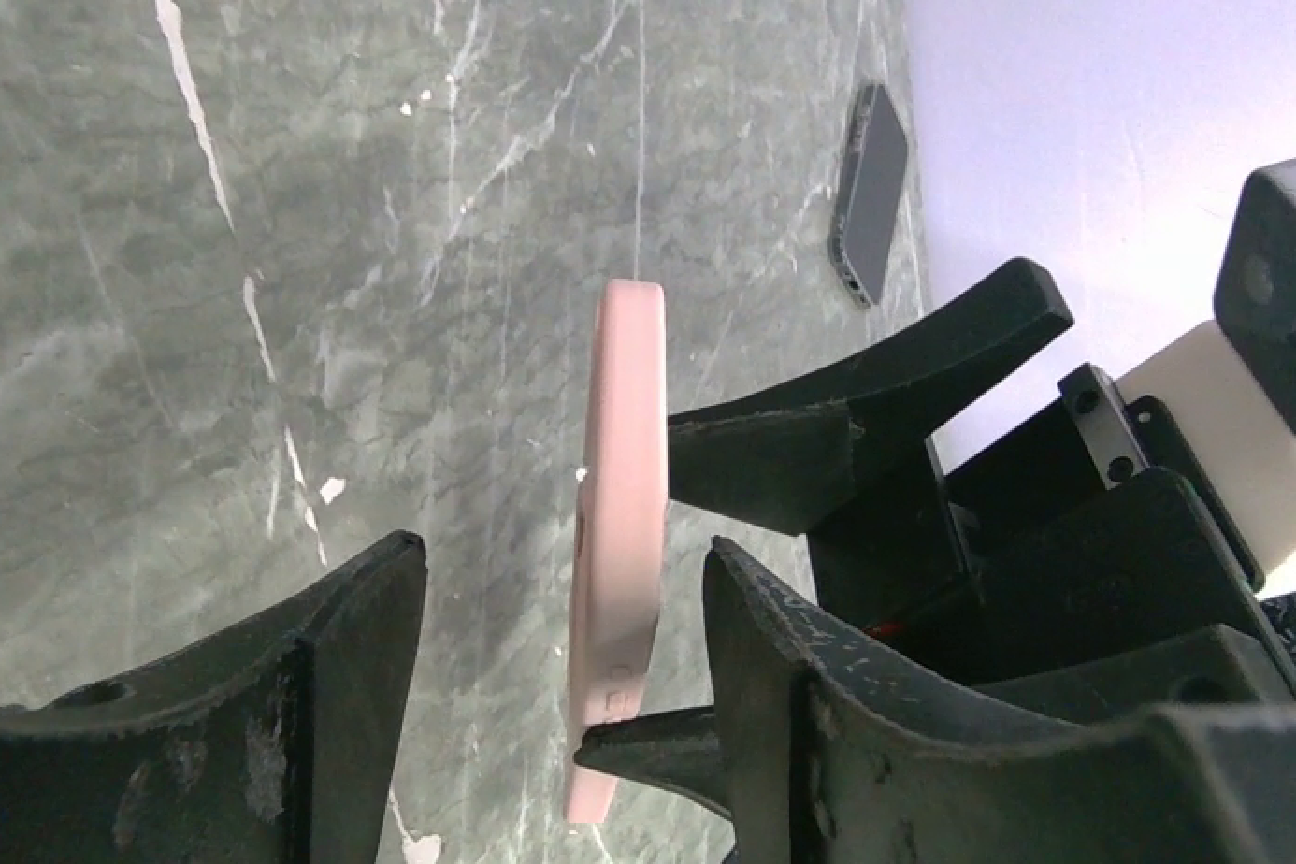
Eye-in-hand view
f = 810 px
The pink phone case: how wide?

About 0.015 meters.

